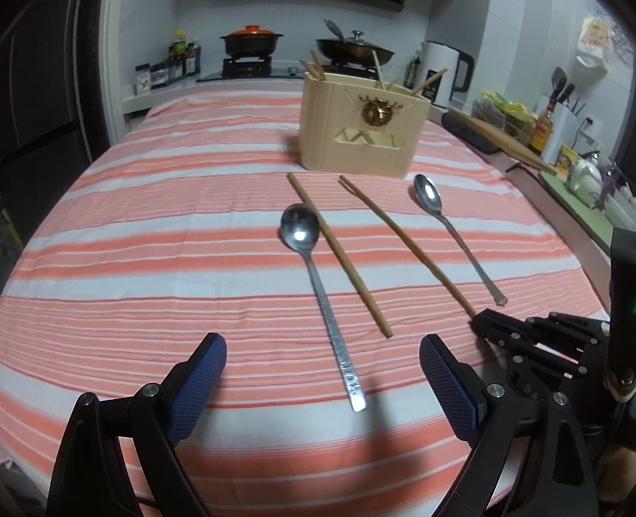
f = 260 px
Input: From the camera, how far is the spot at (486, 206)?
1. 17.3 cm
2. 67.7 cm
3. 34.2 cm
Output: 3.
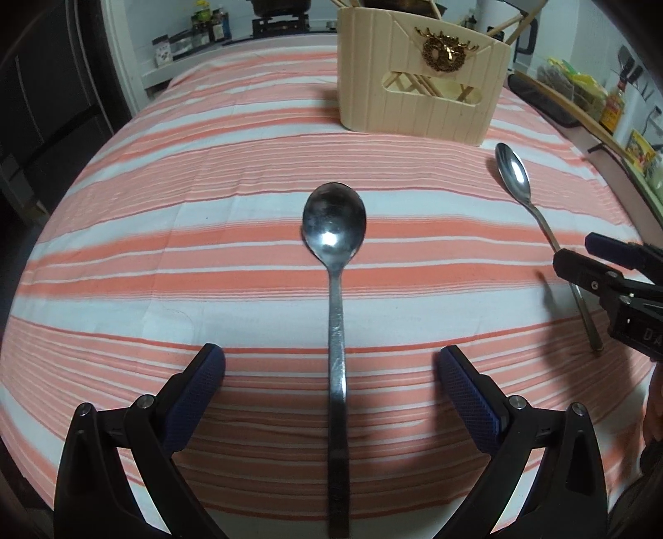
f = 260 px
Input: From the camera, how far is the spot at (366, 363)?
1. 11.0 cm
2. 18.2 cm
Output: 1.
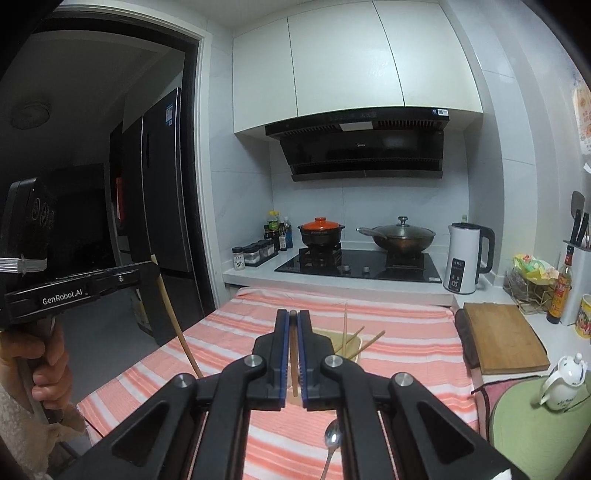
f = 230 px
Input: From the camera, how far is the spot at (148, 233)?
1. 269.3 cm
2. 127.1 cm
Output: 2.
